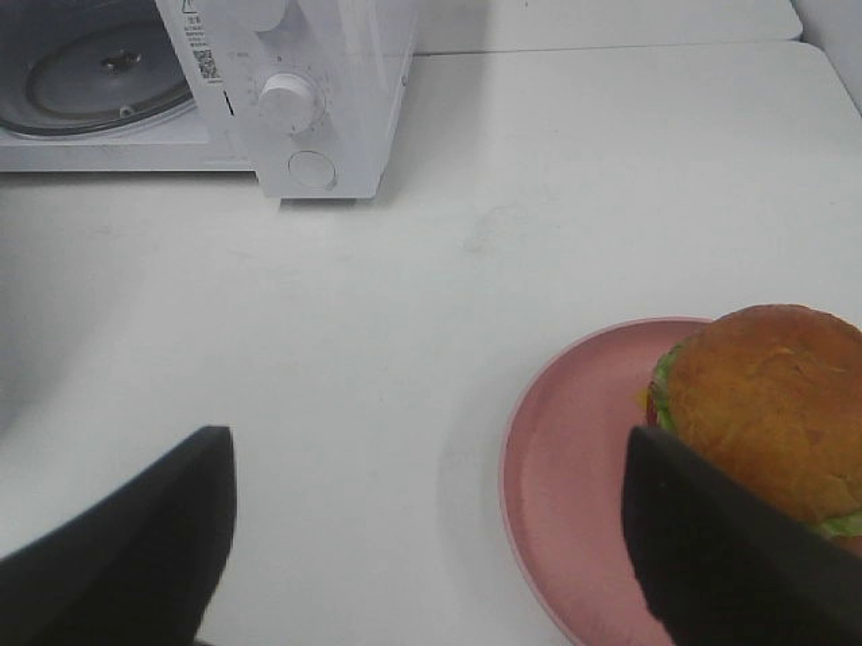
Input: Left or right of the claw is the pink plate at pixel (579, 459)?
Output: right
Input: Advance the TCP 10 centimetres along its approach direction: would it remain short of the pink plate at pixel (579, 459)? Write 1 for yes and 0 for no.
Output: 1
